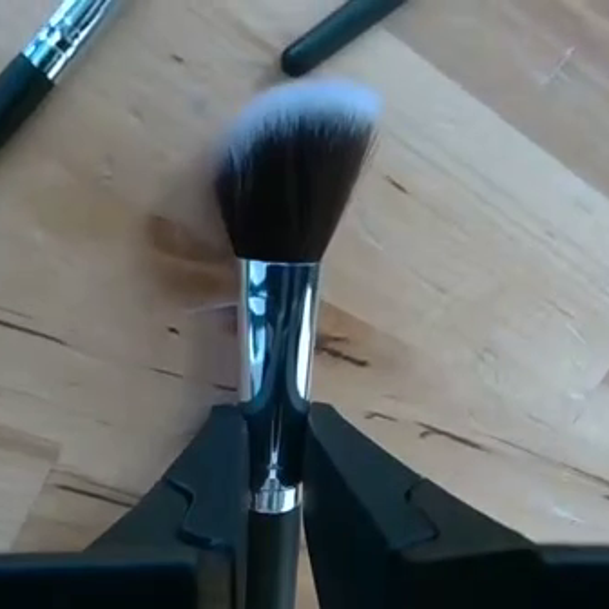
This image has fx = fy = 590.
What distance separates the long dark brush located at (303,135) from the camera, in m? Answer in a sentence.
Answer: The distance from the camera to the long dark brush located at (303,135) is 0.09 m.
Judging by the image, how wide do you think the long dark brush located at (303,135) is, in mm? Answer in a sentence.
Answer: The long dark brush located at (303,135) measures 22 mm across.
